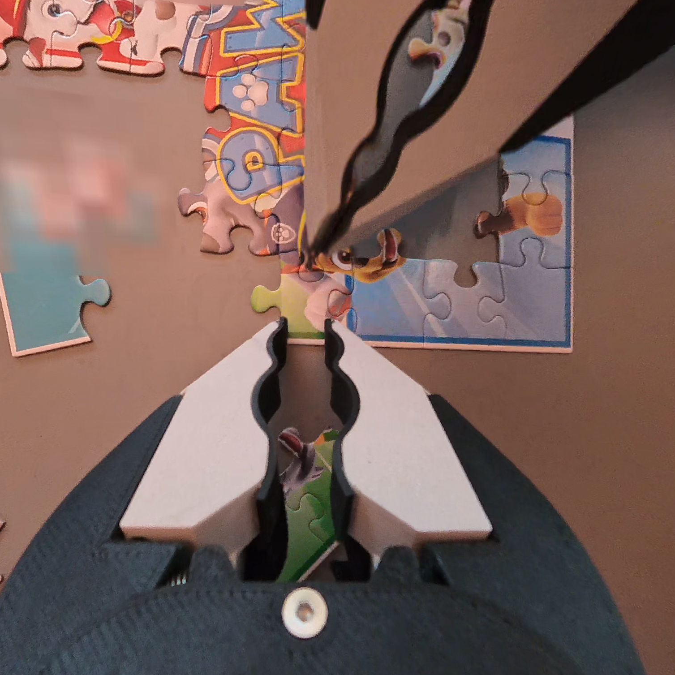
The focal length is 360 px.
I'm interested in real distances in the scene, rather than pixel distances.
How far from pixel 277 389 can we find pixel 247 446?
3.0 cm

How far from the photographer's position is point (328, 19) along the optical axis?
90 mm

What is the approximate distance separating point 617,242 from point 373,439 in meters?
0.167

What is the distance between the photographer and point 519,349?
168mm

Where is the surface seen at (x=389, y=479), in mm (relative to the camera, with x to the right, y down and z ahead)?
(10, 29, 71)

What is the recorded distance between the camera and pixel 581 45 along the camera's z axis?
89mm

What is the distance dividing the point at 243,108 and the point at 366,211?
0.296ft

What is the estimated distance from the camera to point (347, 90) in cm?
9.9

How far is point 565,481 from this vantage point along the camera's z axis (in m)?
0.163

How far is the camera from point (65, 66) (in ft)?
0.507

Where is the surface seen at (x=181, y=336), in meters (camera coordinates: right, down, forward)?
(-0.068, 0.000, 0.150)

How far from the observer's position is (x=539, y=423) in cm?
16.5

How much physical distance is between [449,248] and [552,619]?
143 millimetres

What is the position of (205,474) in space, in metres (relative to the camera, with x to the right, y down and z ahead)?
(-0.027, 0.028, 0.069)

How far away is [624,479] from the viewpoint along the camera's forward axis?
0.548ft

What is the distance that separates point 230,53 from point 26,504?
0.212 metres

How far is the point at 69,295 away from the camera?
144mm
